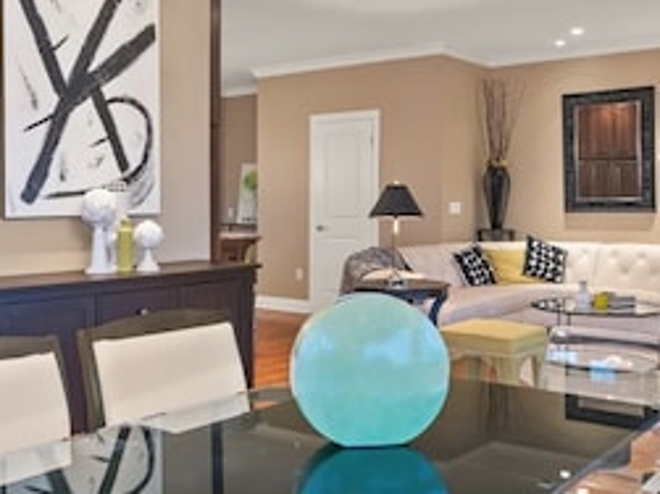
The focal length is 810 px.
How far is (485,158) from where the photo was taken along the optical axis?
7949mm

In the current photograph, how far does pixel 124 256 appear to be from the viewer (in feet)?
12.2

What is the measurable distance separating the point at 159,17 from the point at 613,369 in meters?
2.67

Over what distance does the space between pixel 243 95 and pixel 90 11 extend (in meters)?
5.81

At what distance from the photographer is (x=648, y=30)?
22.0ft

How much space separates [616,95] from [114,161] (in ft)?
16.4

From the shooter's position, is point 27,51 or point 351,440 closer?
point 351,440

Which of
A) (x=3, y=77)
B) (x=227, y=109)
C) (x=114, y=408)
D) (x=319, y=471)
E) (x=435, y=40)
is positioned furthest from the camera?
(x=227, y=109)

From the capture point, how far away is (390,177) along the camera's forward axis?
7651mm

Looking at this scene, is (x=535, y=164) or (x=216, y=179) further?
(x=535, y=164)

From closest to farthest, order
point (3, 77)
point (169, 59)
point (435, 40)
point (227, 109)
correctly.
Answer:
point (3, 77) → point (169, 59) → point (435, 40) → point (227, 109)

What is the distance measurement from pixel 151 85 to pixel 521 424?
2.74 meters

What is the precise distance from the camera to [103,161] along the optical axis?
3.78m

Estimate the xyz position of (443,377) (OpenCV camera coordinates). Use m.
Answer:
(0.22, 0.25, 1.63)

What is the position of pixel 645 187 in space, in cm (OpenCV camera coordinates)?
(270, -53, 714)

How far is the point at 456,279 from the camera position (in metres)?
6.76

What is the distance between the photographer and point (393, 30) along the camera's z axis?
21.9 ft

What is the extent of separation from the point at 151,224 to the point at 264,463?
7.32 ft

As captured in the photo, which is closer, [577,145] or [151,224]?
[151,224]

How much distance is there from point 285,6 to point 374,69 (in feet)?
6.65

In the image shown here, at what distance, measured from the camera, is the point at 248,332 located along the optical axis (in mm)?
4224

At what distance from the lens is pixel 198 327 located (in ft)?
7.60

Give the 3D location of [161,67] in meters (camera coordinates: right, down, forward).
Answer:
(-0.86, -0.92, 4.06)
